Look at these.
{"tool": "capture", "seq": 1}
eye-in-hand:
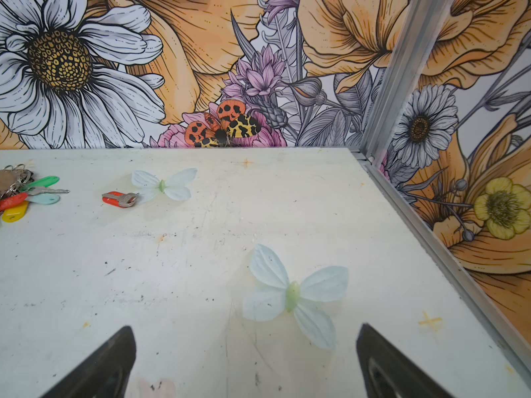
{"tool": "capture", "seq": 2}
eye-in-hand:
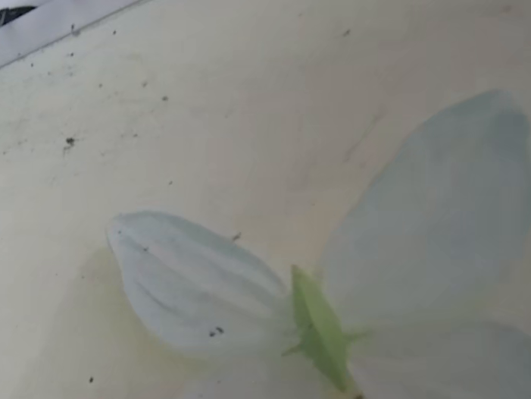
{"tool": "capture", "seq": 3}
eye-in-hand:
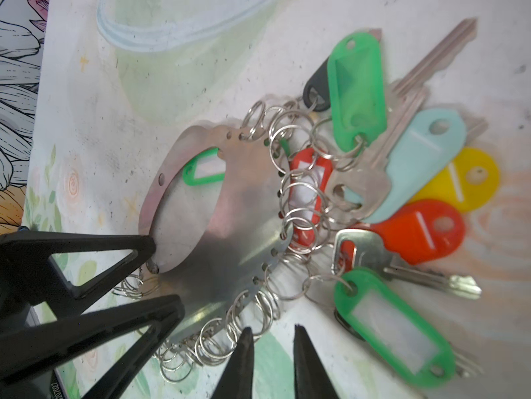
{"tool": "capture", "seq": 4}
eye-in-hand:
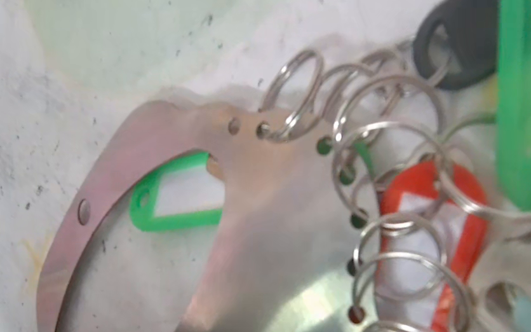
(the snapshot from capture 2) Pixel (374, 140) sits 6.2 inches from the camera.
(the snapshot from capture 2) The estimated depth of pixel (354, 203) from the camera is 5.9 inches.
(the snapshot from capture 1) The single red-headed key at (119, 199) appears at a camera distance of 11.6 inches.
